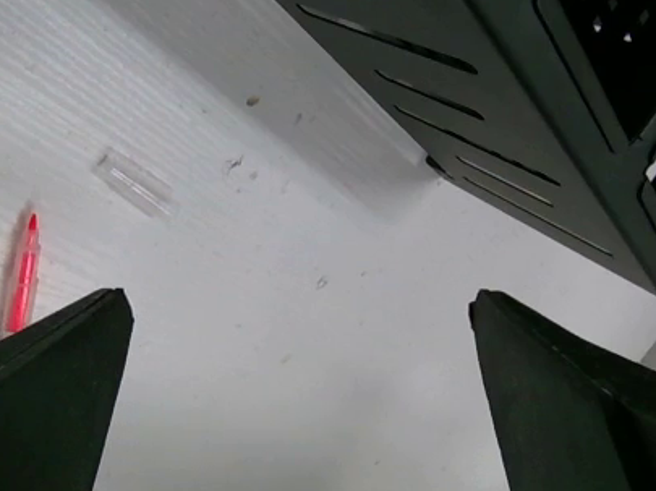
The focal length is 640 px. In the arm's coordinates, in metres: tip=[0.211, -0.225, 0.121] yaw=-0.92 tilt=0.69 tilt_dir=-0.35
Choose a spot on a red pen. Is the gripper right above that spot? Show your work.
Red pen: pixel (23, 279)
Spot straight below the gripper: (130, 141)
Offset right in the picture ≈ -0.048 m
Offset up in the picture ≈ -0.040 m
Picture right, in the arm's axes = (cos(yaw), sin(yaw)) = (cos(-0.92), sin(-0.92)) = (0.606, -0.796)
Picture up, in the arm's axes = (-sin(yaw), cos(yaw)) = (0.796, 0.606)
Move = offset right × picture right + offset up × picture up = -0.048 × (0.606, -0.796) + (-0.040) × (0.796, 0.606) = (-0.061, 0.014) m
Target = tip + move = (0.211, -0.225) + (-0.061, 0.014) = (0.150, -0.211) m
Distance to move = √((-0.061)² + 0.014²) = 0.063 m
Lined up (within 0.02 m)? 0.063 ≥ 0.02, so no
